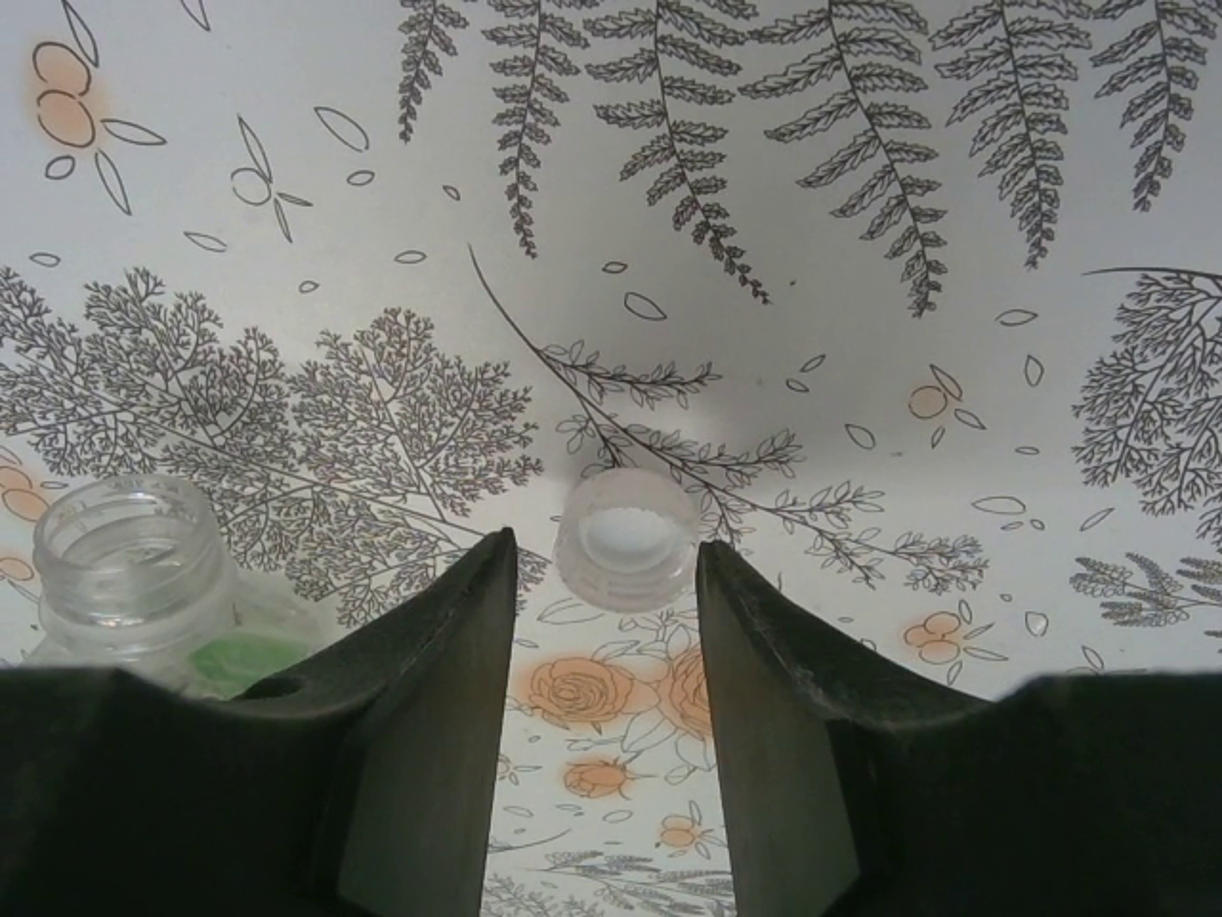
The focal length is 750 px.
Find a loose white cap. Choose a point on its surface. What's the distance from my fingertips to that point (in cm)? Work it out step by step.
Where the fingertips would meet: pixel (605, 552), depth ~ 14.9 cm
Loose white cap: pixel (627, 537), depth ~ 15.2 cm
Forward = object depth - fingertip depth = 15.2 - 14.9 = 0.3 cm
Right of the fingertips ~ 0.4 cm
Down from the fingertips ~ -0.3 cm
Straight-line distance = sqrt(forward**2 + right**2 + down**2) = sqrt(0.3**2 + 0.4**2 + (-0.3)**2) = 0.6 cm
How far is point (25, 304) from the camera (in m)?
0.147
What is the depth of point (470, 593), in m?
0.108
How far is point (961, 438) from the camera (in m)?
0.151
